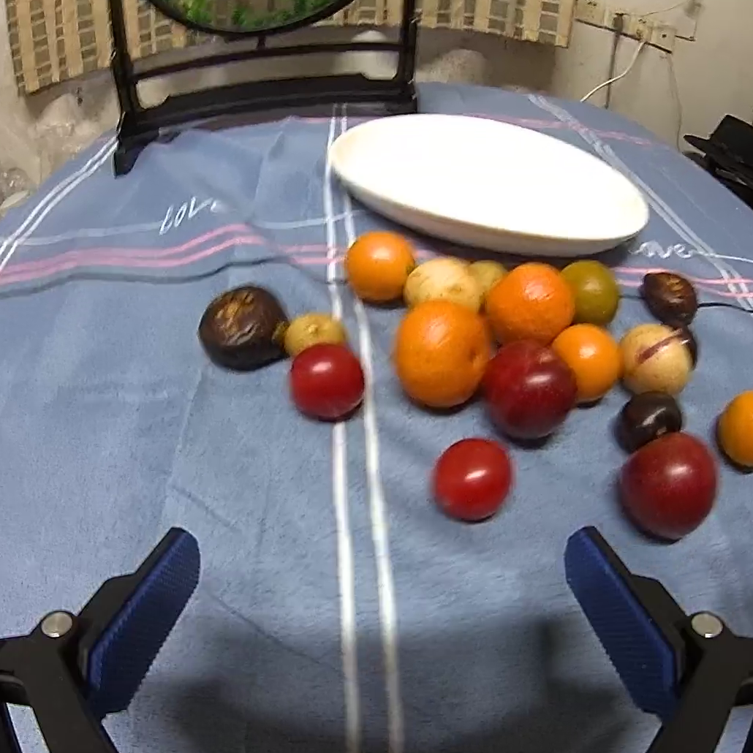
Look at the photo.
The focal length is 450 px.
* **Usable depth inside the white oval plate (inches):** 1.2 inches
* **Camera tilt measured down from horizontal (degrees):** 48 degrees
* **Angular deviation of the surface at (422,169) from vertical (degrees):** 85 degrees
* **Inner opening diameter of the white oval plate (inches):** 9.4 inches
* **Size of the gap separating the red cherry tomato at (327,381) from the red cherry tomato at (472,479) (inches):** 1.7 inches
